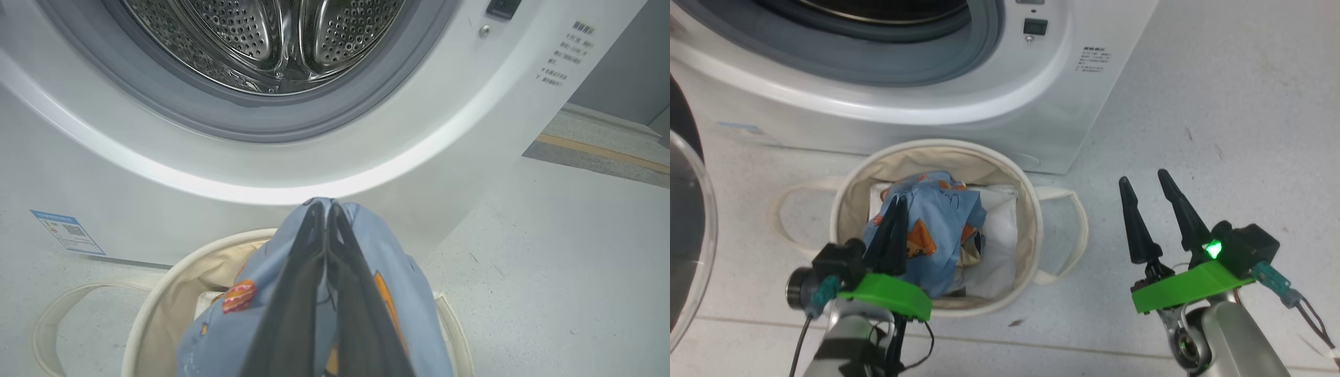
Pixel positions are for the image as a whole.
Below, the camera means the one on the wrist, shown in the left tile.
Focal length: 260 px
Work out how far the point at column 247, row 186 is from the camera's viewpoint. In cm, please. 32.0 centimeters
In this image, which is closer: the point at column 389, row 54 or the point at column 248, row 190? the point at column 389, row 54
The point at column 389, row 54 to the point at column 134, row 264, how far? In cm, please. 54.5 centimeters
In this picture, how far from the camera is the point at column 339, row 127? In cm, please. 26.4 centimeters
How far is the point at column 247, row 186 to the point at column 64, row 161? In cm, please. 20.1 centimeters
